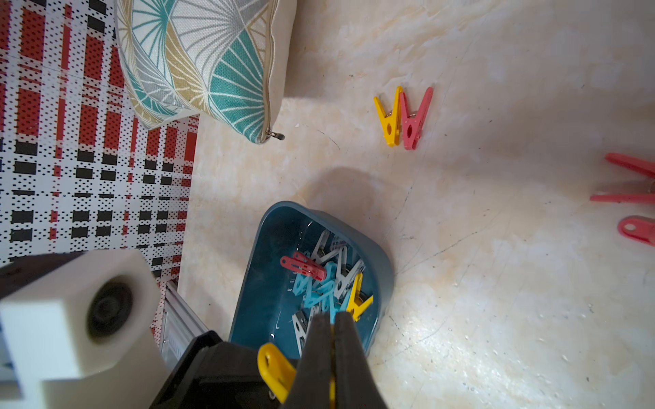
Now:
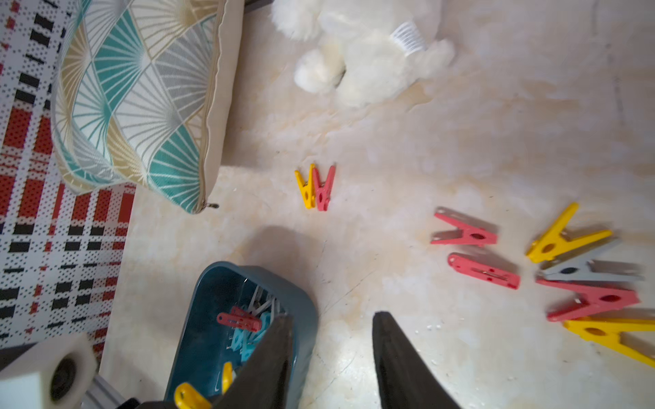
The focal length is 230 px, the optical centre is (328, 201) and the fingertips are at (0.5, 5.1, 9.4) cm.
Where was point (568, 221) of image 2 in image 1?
out of view
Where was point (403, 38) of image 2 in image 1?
out of view
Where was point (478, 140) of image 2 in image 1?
out of view
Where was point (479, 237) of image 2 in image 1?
out of view
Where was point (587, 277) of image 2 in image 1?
out of view
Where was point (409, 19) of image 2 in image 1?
out of view
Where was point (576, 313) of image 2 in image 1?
out of view
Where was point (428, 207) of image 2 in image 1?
[593, 145]
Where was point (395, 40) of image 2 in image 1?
out of view
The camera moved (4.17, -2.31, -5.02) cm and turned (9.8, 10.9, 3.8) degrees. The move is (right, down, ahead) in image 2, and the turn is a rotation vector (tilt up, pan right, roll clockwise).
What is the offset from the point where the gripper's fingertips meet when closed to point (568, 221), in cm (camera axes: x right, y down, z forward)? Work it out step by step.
Match in image 1: out of view, so can't triangulate
Depth: about 19.8 cm
Right of the camera: about 20.8 cm
Down from the camera: about 1.6 cm
From the fingertips = (right, down, depth) - fingertips = (20.8, 1.6, 19.8) - (0.5, 5.1, 9.4) = (20.3, -3.5, 10.4) cm
Between the fingers? no
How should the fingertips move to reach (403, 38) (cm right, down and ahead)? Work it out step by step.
Match in image 1: out of view, so can't triangulate
Depth: about 19.5 cm
Right of the camera: about 6.4 cm
Down from the camera: about -13.0 cm
From the fingertips = (right, down, depth) - fingertips = (6.4, -13.0, 19.5) - (0.5, 5.1, 9.4) = (5.9, -18.1, 10.1) cm
Between the fingers? no
